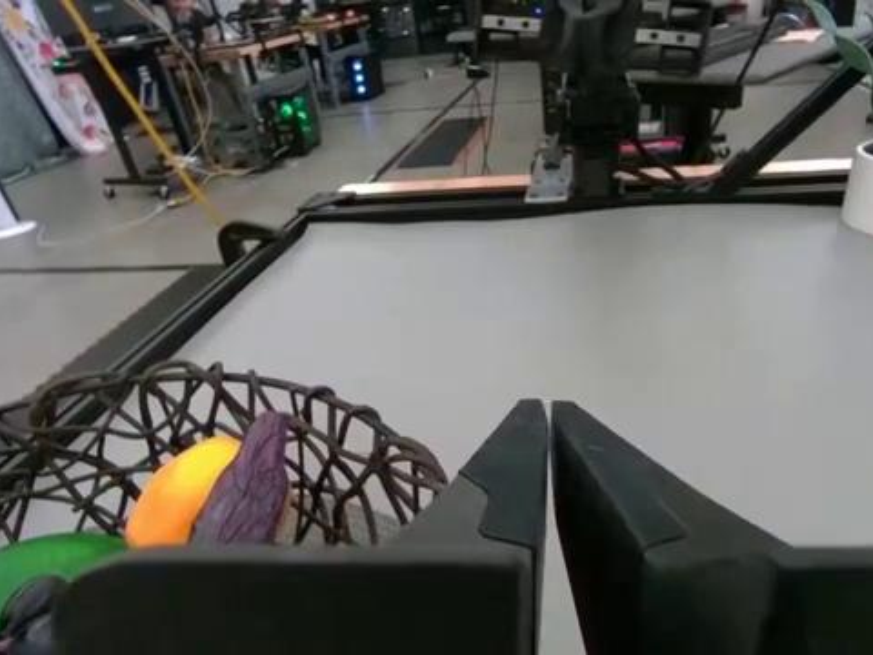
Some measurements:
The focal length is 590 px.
**How far does the basket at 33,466 sit to either side of the jaws?**
221 millimeters left.

**wrist cam: the fruit at 179,488 above or below the jaws' center line, how far**
73 millimeters down.

**Check whether the fruit at 179,488 lies right of the TCP. Write 1 for yes and 0 for no.**
0

**What's the along-axis gap between the gripper tips and the fruit at 179,488?**
88 millimeters.

